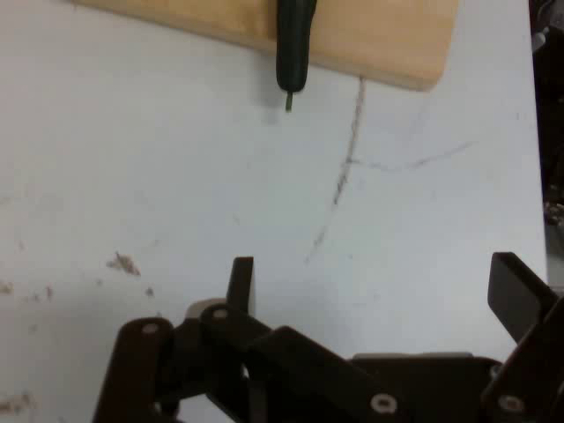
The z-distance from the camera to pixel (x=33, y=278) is 12.2 inches.
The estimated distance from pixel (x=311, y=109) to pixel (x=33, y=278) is 7.6 inches.
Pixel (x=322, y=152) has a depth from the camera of 13.0 inches.
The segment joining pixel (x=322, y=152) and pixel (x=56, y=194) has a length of 6.4 inches.
